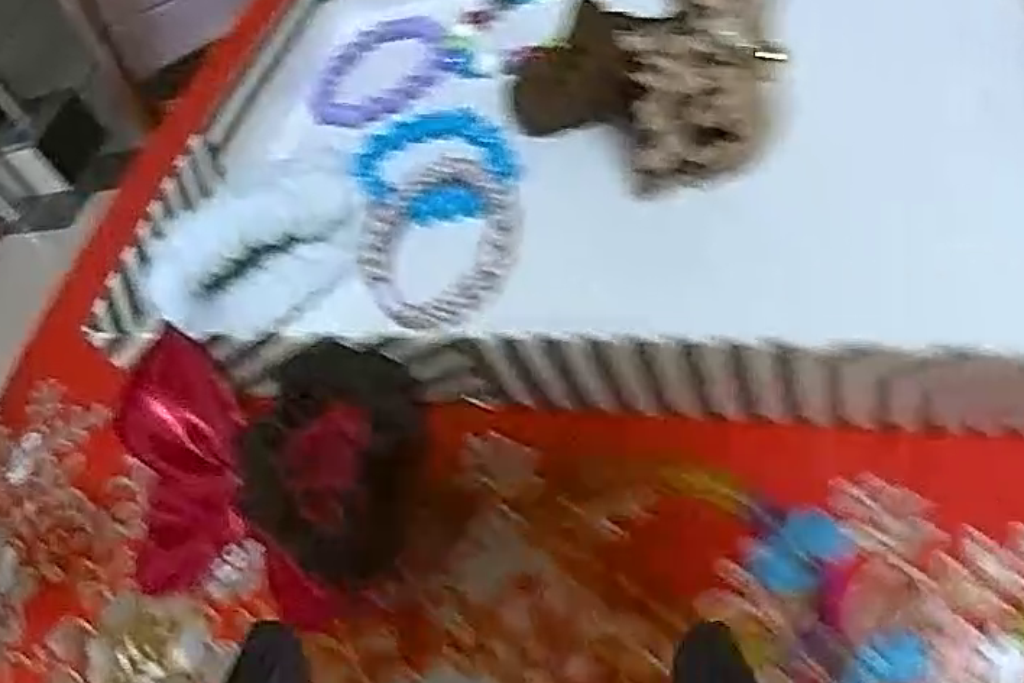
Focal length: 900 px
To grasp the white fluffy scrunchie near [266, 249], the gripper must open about 1.9 in.
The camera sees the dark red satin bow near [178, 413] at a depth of 10.1 in.
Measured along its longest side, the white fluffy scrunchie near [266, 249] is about 3.0 in.
